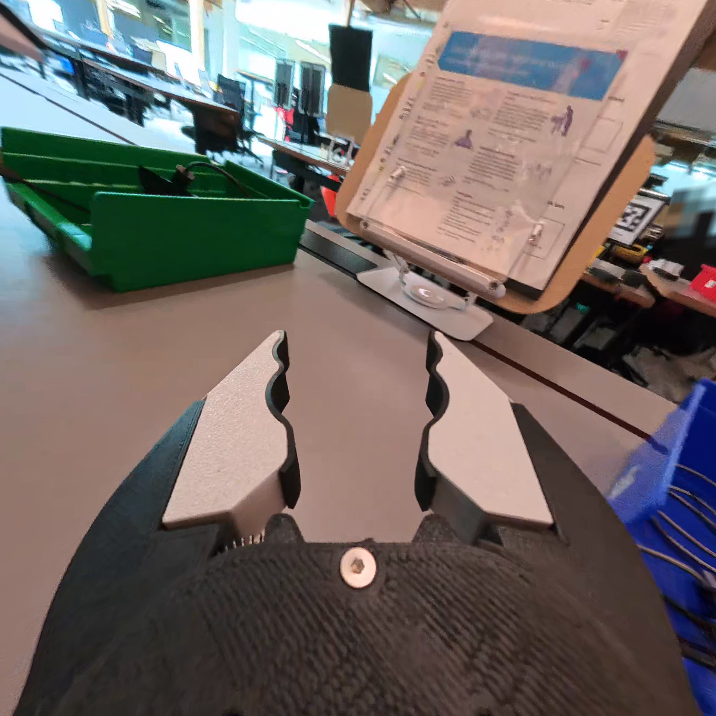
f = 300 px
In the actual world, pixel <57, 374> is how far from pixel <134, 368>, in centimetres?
about 4.7 centimetres
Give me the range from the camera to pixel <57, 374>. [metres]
about 0.226 metres
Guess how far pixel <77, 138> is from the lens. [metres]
about 0.371 metres
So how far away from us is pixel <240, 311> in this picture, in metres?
about 0.358 metres
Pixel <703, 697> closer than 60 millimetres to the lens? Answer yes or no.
no
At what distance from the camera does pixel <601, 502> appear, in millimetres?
about 64 millimetres
